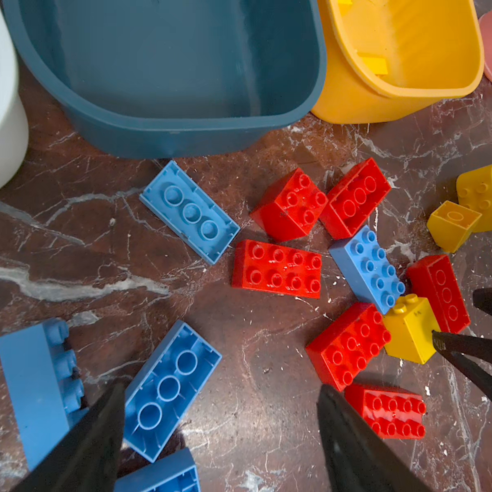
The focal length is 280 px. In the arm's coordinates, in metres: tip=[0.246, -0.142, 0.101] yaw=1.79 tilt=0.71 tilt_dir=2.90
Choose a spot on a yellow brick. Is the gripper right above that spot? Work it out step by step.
Yellow brick: pixel (480, 185)
Going straight down, the gripper lands at: (173, 357)
Offset right in the picture ≈ 0.313 m
Offset up in the picture ≈ 0.134 m
Picture right, in the arm's axes = (cos(yaw), sin(yaw)) = (cos(1.79), sin(1.79)) = (-0.217, 0.976)
Picture up, in the arm's axes = (-sin(yaw), cos(yaw)) = (-0.976, -0.217)
Move = offset right * picture right + offset up * picture up = 0.313 * (-0.217, 0.976) + 0.134 * (-0.976, -0.217) = (-0.199, 0.276) m
Goal = tip + move = (0.246, -0.142) + (-0.199, 0.276) = (0.047, 0.134) m
Distance to move = sqrt((-0.199)^2 + 0.276^2) = 0.340 m
Lined up (within 0.02 m)? 0.340 >= 0.02, so no
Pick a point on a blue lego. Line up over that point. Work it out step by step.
Blue lego: pixel (174, 197)
Going straight down, the gripper lands at: (173, 357)
Offset right in the picture ≈ 0.001 m
Offset up in the picture ≈ 0.095 m
Picture right, in the arm's axes = (cos(yaw), sin(yaw)) = (cos(1.79), sin(1.79)) = (-0.217, 0.976)
Picture up, in the arm's axes = (-sin(yaw), cos(yaw)) = (-0.976, -0.217)
Move = offset right * picture right + offset up * picture up = 0.001 * (-0.217, 0.976) + 0.095 * (-0.976, -0.217) = (-0.093, -0.020) m
Goal = tip + move = (0.246, -0.142) + (-0.093, -0.020) = (0.153, -0.162) m
Distance to move = sqrt((-0.093)^2 + (-0.020)^2) = 0.095 m
Already lined up (within 0.02 m)? 0.095 >= 0.02, so no
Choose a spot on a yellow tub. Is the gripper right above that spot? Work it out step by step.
Yellow tub: pixel (406, 53)
Going straight down, the gripper lands at: (173, 357)
Offset right in the picture ≈ 0.232 m
Offset up in the picture ≈ 0.257 m
Picture right, in the arm's axes = (cos(yaw), sin(yaw)) = (cos(1.79), sin(1.79)) = (-0.217, 0.976)
Picture up, in the arm's axes = (-sin(yaw), cos(yaw)) = (-0.976, -0.217)
Move = offset right * picture right + offset up * picture up = 0.232 * (-0.217, 0.976) + 0.257 * (-0.976, -0.217) = (-0.301, 0.171) m
Goal = tip + move = (0.246, -0.142) + (-0.301, 0.171) = (-0.055, 0.029) m
Distance to move = sqrt((-0.301)^2 + 0.171^2) = 0.346 m
Lined up (within 0.02 m)? 0.346 >= 0.02, so no
